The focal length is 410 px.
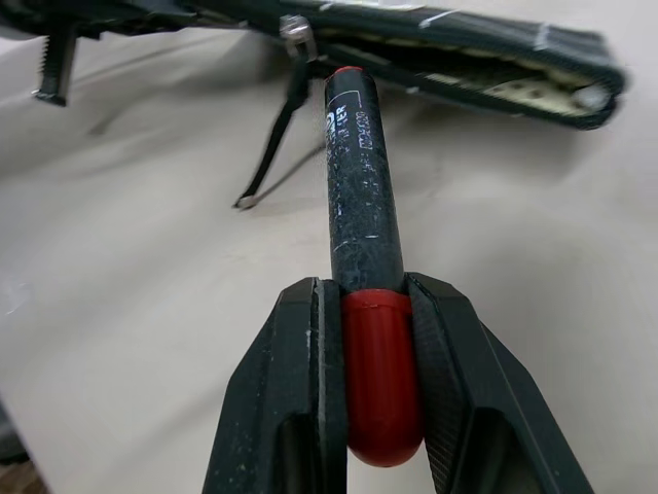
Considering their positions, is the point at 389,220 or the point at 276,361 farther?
the point at 389,220

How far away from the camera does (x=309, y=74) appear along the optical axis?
6.64 inches

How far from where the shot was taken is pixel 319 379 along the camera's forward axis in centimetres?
6.2

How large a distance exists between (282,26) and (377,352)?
0.470ft

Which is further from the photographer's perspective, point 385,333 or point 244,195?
point 244,195

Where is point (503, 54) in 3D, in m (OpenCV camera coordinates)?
(0.067, -0.071, 0.150)

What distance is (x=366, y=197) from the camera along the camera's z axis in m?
0.102

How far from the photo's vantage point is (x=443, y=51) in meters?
0.161

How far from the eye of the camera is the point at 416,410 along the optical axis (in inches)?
2.80

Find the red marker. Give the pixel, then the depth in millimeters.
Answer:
[362,221], 97 millimeters

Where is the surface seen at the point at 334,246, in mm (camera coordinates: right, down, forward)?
(3, 0, 99)

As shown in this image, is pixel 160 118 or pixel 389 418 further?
pixel 160 118

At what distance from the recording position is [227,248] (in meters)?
0.186

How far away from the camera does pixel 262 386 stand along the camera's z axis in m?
0.062

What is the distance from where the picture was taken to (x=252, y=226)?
0.190 meters

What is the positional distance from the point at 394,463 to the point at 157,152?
21.3cm

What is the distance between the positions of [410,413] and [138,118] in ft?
0.811
